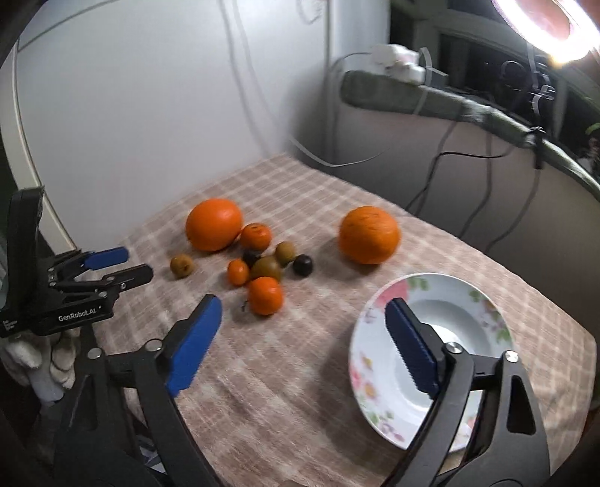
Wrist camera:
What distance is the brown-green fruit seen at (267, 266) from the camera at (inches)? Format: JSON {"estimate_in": 9.2}
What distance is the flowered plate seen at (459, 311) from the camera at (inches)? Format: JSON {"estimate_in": 7.5}
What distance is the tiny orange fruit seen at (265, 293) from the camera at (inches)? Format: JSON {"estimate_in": 7.9}
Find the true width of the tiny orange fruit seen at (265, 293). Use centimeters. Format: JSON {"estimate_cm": 3.3}
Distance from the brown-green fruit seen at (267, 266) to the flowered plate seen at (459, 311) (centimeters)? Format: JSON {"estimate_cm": 20.9}
